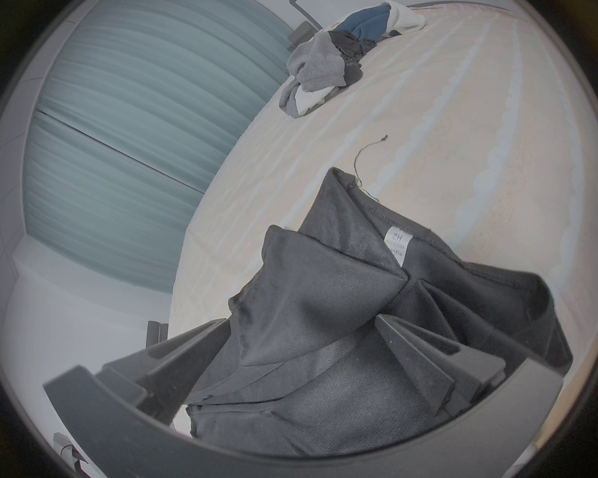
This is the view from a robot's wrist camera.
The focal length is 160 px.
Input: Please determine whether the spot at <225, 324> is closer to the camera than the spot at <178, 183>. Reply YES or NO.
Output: YES
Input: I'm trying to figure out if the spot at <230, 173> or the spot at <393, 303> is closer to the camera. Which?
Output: The spot at <393, 303>
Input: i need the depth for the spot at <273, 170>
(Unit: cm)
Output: 30.3 centimetres
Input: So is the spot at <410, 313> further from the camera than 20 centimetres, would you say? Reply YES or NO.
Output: NO
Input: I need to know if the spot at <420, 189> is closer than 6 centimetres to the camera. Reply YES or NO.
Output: NO
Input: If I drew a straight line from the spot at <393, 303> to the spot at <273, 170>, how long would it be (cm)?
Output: 29.7 centimetres
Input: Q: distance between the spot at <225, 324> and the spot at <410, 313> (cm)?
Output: 11.0 centimetres
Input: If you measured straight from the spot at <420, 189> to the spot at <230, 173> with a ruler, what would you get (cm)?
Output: 66.7 centimetres
